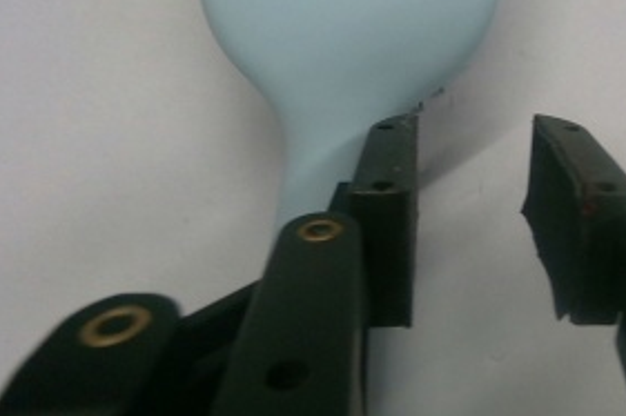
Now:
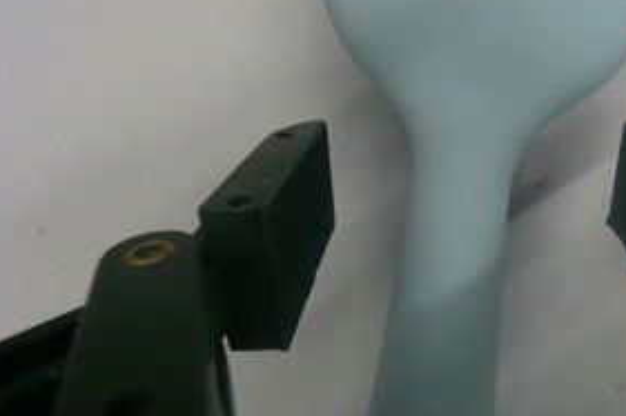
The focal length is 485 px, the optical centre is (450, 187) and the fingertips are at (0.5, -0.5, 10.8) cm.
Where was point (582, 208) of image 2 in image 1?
[462, 193]
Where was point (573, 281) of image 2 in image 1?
[457, 262]
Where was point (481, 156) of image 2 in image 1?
[346, 141]
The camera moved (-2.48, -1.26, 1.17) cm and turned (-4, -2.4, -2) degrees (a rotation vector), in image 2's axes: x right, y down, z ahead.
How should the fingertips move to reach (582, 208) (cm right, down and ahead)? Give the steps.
In image 1: (462, 193)
Lens distortion: small
With the camera's turn undone = (462, 193) rotated by (4, 2.4, 2) degrees = (483, 160)
Shift in x = 483 - 582 = -99 px
Pixels from centre = 483 - 450 = 33 px
Depth = (focal length * move right - pixels from centre * move ahead) / shift = (485 * (-2.48) - 33 * 1.17) / (-99) = (-1202.8 - 38.61) / (-99) = -1241.41 / (-99) = 12.5 cm
Right of the camera = (x - centre x) * depth / focal length = (582 - 450) * 12.5 / 485 = 3.4 cm
Down from the camera = (y - centre y) * depth / focal length = (208 - 187) * 12.5 / 485 = 0.5 cm
Offset = (right, down, depth) - fingertips = (3.4, 0.5, 12.5) - (0.5, -0.5, 10.8) = (2.9, 1.0, 1.7) cm
Would closing now pinch that exact spot? maybe
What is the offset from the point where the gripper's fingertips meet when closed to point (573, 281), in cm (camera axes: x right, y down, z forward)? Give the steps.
In image 1: (457, 262)
Lens distortion: small
With the camera's turn undone = (457, 262) rotated by (4, 2.4, 2) degrees = (475, 228)
Shift in x = 475 - 573 = -98 px
Pixels from centre = 475 - 450 = 25 px
Depth = (focal length * move right - pixels from centre * move ahead) / shift = (485 * (-2.48) - 25 * 1.17) / (-98) = (-1202.8 - 29.25) / (-98) = -1232.05 / (-98) = 12.6 cm
Right of the camera = (x - centre x) * depth / focal length = (573 - 450) * 12.6 / 485 = 3.2 cm
Down from the camera = (y - centre y) * depth / focal length = (281 - 187) * 12.6 / 485 = 2.4 cm
Offset = (right, down, depth) - fingertips = (3.2, 2.4, 12.6) - (0.5, -0.5, 10.8) = (2.7, 2.9, 1.8) cm
Would closing now pinch that exact spot? no
